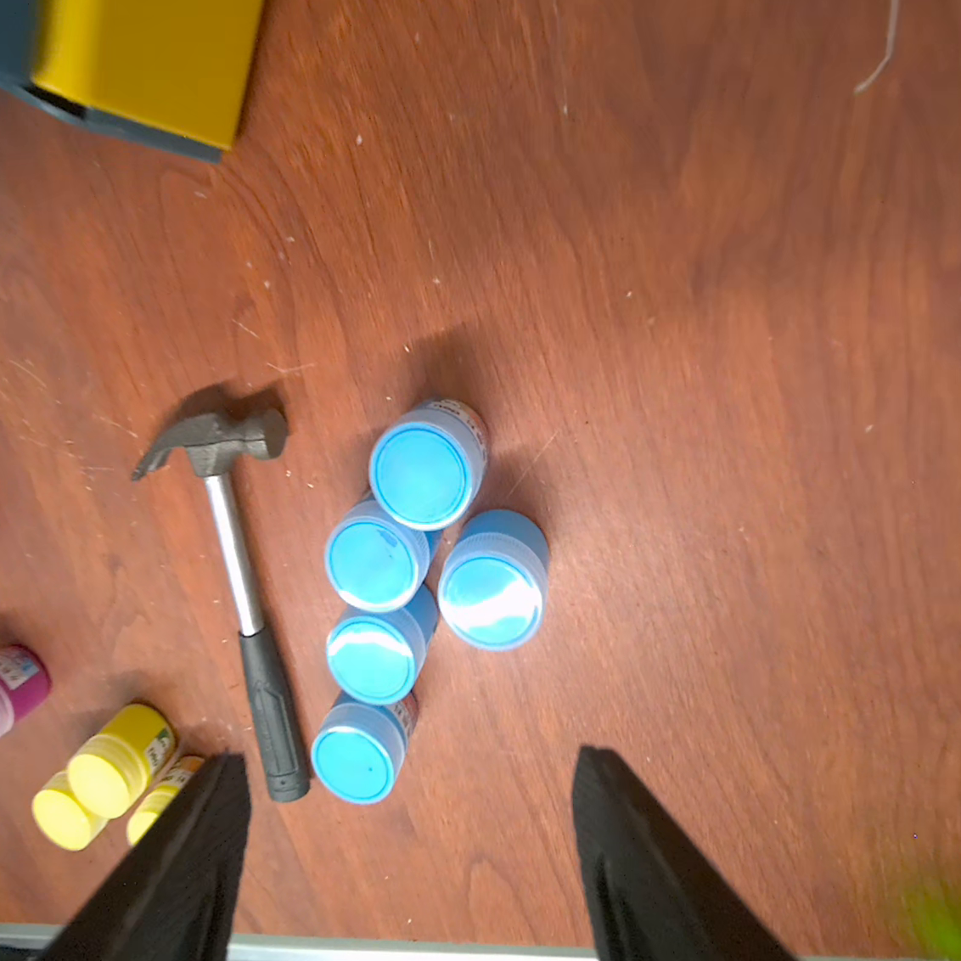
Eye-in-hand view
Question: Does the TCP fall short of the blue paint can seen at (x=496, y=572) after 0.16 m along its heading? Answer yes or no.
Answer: No.

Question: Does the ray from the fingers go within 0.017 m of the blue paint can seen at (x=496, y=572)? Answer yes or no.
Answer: No.

